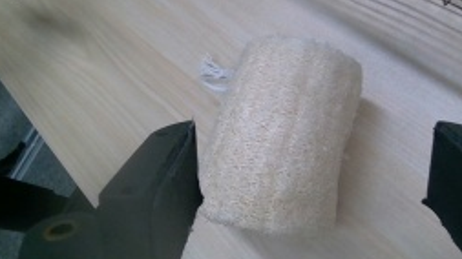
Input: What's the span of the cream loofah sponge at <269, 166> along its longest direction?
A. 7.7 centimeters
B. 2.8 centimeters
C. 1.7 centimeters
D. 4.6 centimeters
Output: A. 7.7 centimeters
